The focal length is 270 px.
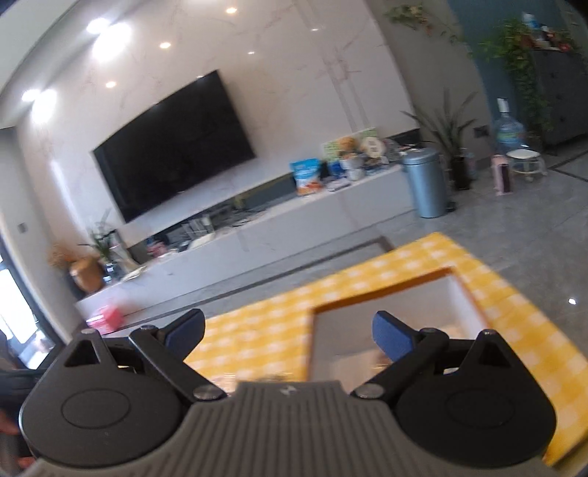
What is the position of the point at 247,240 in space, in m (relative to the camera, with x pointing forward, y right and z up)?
(1.902, -0.299, 0.052)

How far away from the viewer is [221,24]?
1507 millimetres

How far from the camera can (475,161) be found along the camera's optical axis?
74.14 inches

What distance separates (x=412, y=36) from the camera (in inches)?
59.72

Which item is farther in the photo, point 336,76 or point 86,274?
point 86,274

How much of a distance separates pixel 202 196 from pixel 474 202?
1.974 metres

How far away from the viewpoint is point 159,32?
1500mm

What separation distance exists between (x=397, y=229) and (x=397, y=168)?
1.351 ft

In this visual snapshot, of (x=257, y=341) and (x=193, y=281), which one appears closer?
(x=257, y=341)

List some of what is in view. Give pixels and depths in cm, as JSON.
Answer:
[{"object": "bin", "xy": [428, 184], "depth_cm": 151.3}]

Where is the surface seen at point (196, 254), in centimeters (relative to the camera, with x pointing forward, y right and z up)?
(194.9, -68.4, -4.7)

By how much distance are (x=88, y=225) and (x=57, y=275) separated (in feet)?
2.839

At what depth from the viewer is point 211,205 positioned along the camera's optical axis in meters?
2.086

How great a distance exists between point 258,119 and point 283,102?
21.5cm

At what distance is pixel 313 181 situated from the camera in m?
1.936

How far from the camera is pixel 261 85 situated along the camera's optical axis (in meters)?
1.720

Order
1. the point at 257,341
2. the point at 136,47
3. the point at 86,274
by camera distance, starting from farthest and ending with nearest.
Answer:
the point at 86,274, the point at 136,47, the point at 257,341

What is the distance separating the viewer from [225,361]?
54.6 cm
